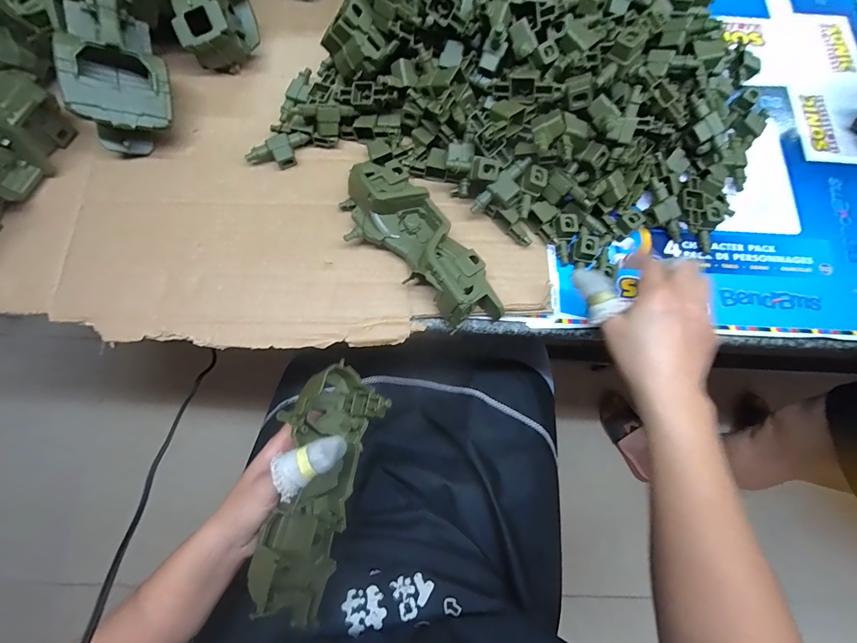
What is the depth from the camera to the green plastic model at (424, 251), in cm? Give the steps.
Opposite edges: (348, 178), (501, 315)
Actual size across the line of sight ≈ 18.4 cm
Apparent size = sqrt((501 - 348)^2 + (315 - 178)^2) = 205 px
Focal length ≈ 370 px
Distance = focal length * actual size / apparent size = 370 * 18.4 / 205 = 33.2 cm
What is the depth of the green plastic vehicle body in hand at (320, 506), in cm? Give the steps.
Opposite edges: (343, 360), (257, 617)
Actual size across the line of sight ≈ 21.9 cm
Apparent size = sqrt((343 - 257)^2 + (617 - 360)^2) = 271 px
Distance = focal length * actual size / apparent size = 370 * 21.9 / 271 = 29.9 cm
